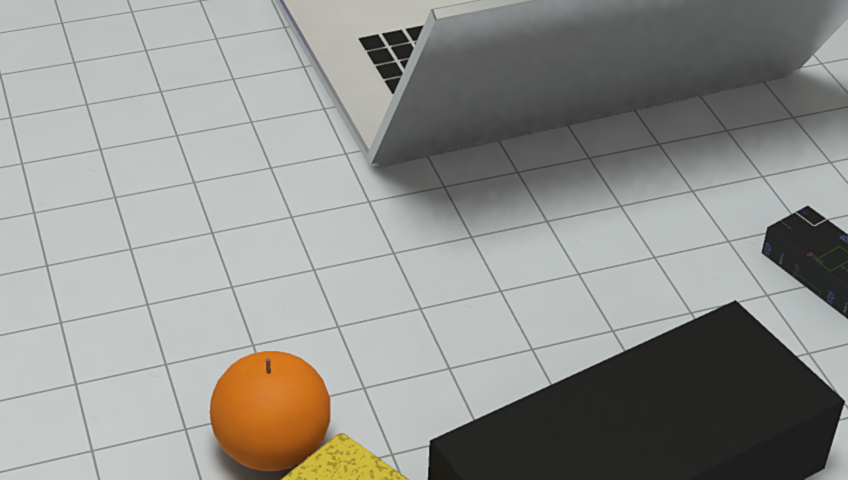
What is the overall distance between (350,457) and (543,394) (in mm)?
111

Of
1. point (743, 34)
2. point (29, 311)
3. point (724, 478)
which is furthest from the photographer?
point (743, 34)

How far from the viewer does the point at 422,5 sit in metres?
1.231

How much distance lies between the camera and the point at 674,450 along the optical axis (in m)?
0.839

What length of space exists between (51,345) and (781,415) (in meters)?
0.434

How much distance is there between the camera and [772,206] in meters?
1.082

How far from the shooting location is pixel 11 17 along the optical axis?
1.223m

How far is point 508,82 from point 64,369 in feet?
1.092

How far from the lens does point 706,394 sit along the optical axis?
0.870 m

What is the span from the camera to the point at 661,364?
34.88 inches

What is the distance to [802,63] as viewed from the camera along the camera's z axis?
118.0 centimetres

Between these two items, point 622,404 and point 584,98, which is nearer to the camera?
point 622,404

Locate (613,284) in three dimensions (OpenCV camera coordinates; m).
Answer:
(0.122, 0.029, 1.020)

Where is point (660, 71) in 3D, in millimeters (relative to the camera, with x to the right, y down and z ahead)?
(164, -117, 1098)

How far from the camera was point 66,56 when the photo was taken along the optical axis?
1.187 m

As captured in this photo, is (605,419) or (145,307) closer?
(605,419)

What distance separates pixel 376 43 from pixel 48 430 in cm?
41.7
